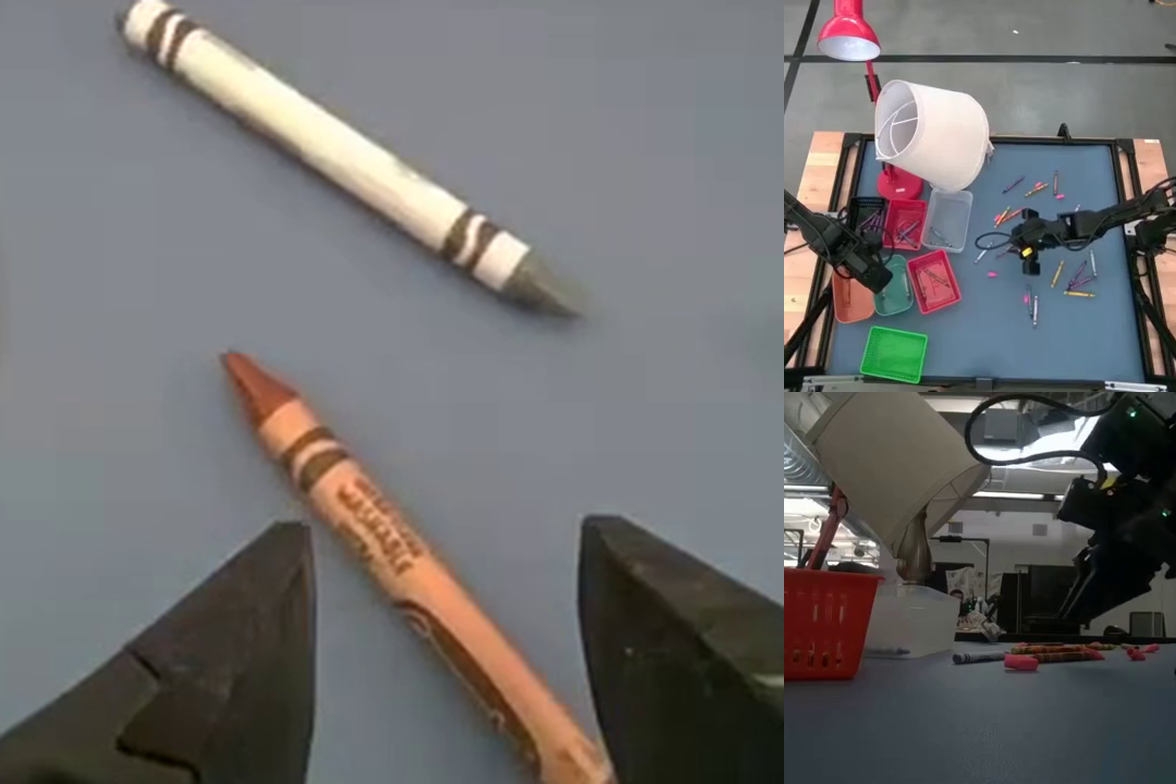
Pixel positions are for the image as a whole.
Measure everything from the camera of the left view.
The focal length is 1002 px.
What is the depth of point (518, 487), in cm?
14.8
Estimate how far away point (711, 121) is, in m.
0.170
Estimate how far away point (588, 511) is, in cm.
14.7
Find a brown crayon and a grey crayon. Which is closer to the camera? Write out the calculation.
Brown crayon: pixel (413, 576), depth ≈ 13.6 cm
Grey crayon: pixel (337, 155), depth ≈ 15.8 cm
Compare the depths: 13.6 < 15.8
Closer to the camera: brown crayon
